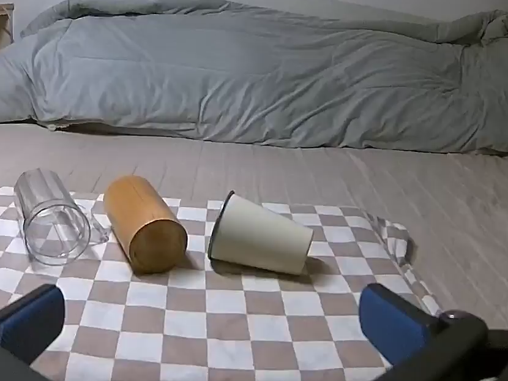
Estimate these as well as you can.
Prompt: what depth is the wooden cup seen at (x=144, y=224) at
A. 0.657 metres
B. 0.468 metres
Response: B. 0.468 metres

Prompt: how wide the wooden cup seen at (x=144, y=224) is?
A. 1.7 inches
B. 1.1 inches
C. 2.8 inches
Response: C. 2.8 inches

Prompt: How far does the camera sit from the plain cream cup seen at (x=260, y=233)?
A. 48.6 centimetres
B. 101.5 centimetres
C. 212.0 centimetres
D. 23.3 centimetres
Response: A. 48.6 centimetres

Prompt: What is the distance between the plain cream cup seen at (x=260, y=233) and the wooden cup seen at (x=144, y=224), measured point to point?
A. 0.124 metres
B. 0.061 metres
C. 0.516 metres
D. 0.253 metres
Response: A. 0.124 metres

